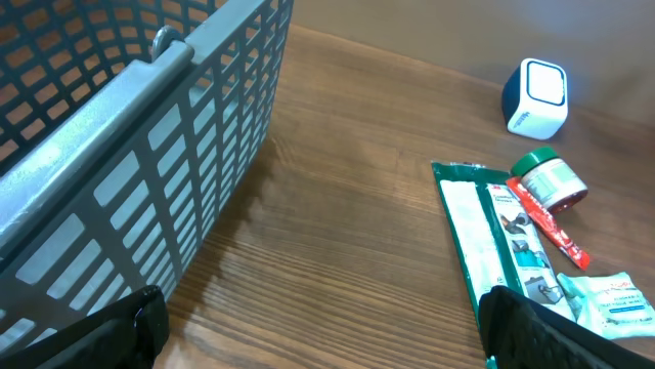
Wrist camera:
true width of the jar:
0.062 m.
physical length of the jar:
0.095 m.
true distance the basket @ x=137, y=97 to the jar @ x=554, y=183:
0.521 m.
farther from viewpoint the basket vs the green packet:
The green packet.
